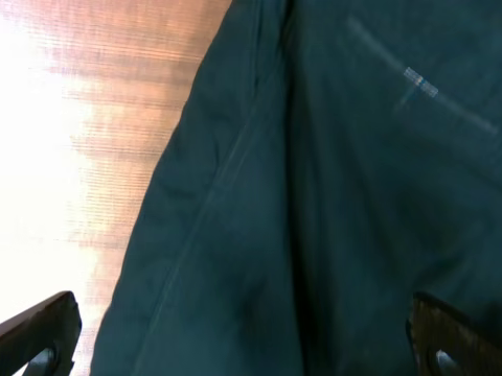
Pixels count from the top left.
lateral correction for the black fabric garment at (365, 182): Right
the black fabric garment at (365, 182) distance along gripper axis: 115 mm
